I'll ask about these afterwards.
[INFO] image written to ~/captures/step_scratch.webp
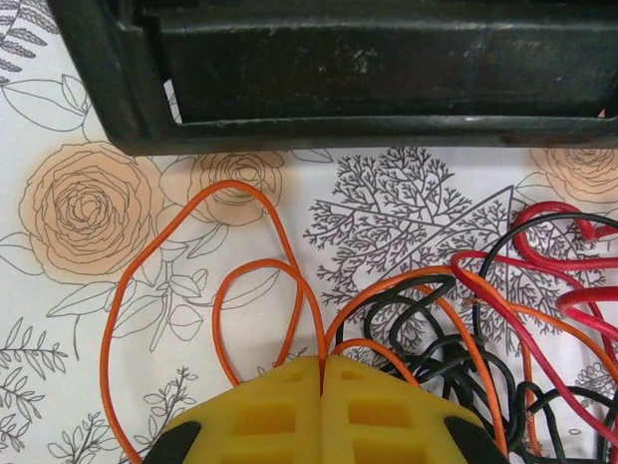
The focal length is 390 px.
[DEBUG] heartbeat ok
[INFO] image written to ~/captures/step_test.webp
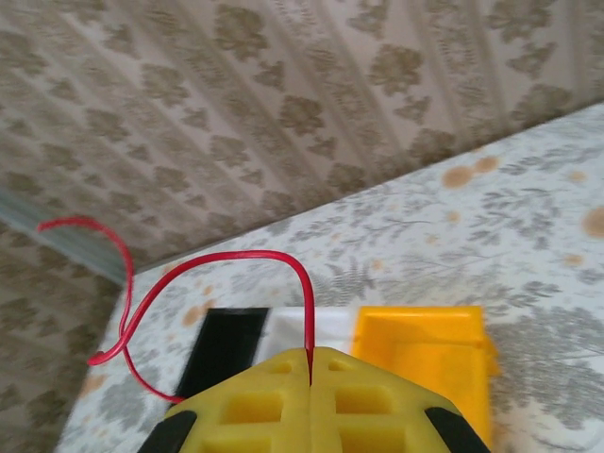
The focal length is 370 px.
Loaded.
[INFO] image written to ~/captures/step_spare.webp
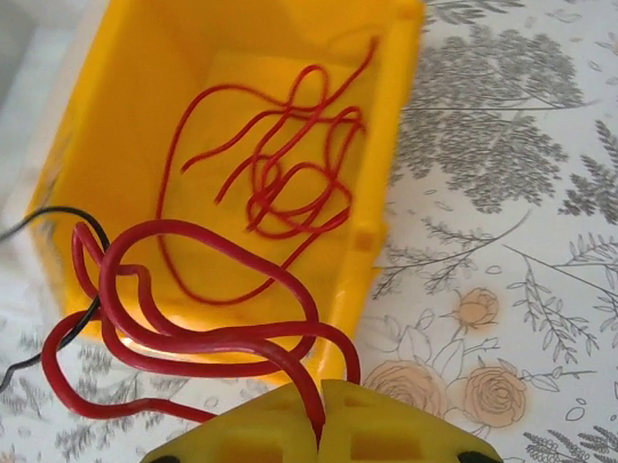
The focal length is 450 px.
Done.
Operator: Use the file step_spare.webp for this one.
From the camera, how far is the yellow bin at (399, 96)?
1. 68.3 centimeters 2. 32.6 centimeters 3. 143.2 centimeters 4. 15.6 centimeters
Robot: 4
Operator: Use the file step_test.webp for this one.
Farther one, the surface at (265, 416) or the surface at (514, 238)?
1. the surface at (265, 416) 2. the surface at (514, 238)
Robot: 2
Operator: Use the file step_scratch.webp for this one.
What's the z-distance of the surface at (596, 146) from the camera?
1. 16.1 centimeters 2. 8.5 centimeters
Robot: 2
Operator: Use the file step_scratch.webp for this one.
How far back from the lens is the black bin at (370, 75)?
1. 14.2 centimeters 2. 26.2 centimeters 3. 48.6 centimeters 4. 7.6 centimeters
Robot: 4
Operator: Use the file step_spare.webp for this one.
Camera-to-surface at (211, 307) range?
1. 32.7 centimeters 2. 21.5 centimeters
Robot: 2
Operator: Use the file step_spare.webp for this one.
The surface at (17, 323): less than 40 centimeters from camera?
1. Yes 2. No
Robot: 1
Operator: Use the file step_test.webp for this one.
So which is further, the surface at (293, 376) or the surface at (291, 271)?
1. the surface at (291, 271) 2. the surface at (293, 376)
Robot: 1
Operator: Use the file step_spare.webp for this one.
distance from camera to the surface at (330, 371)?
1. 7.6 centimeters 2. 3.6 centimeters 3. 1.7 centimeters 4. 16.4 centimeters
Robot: 4
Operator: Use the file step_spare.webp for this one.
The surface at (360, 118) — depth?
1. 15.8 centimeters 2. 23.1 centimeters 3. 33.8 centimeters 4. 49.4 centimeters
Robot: 2
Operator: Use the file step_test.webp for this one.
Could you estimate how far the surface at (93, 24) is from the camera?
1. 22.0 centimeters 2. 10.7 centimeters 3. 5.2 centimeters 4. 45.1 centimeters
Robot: 4
